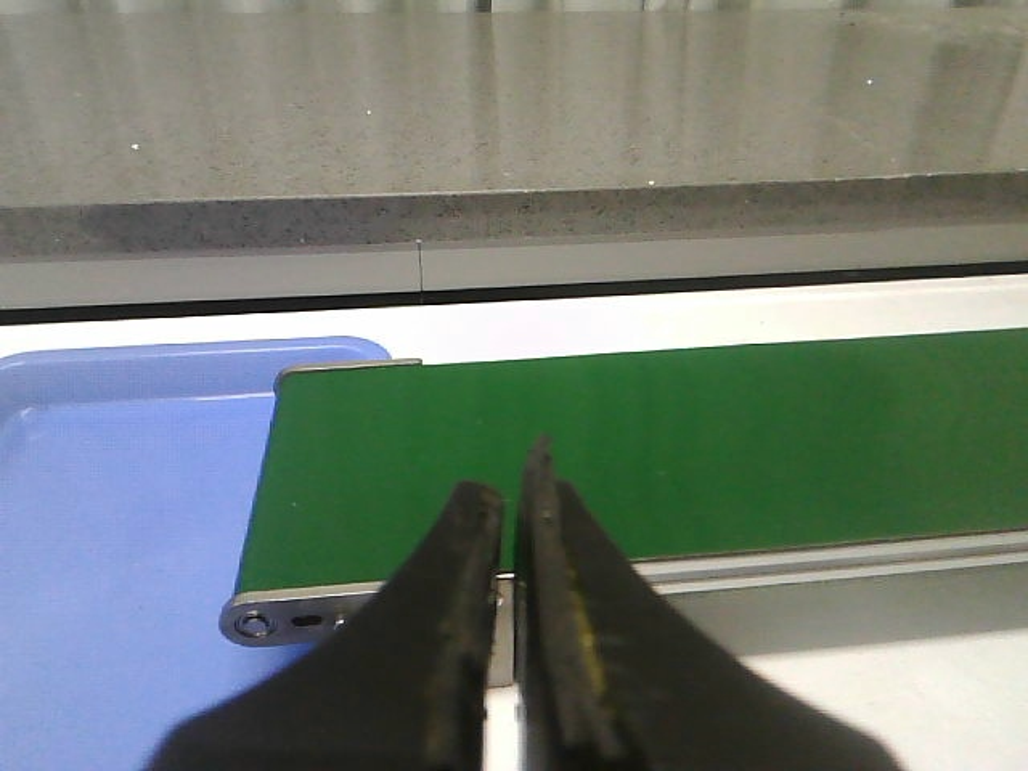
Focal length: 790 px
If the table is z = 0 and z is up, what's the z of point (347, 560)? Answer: Roughly 2.8 inches
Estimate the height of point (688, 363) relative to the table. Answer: Roughly 2.7 inches
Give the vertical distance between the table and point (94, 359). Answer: Roughly 1.3 inches
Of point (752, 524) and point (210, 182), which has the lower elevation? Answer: Point (752, 524)
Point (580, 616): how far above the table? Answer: Roughly 10.5 inches
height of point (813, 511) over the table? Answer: Roughly 2.8 inches
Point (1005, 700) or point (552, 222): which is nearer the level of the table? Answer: Point (1005, 700)
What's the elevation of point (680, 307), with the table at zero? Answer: Roughly 0.0 inches
